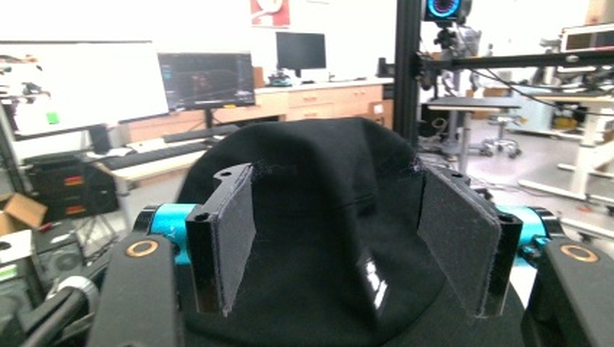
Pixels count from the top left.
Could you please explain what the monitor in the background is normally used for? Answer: It is normally used to display images and information from a computer.
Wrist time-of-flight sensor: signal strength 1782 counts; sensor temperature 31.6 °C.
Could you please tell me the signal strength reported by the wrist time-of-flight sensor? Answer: The reported signal strength is 1782 counts.
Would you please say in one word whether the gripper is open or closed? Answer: Open
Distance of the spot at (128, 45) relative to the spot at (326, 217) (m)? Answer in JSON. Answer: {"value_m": 1.62}
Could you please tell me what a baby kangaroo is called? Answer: A joey.
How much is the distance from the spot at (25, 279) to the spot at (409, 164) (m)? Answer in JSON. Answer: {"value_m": 1.38}
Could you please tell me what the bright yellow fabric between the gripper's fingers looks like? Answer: The fabric is black, not yellow.
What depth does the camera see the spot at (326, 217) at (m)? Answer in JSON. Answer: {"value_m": 0.19}
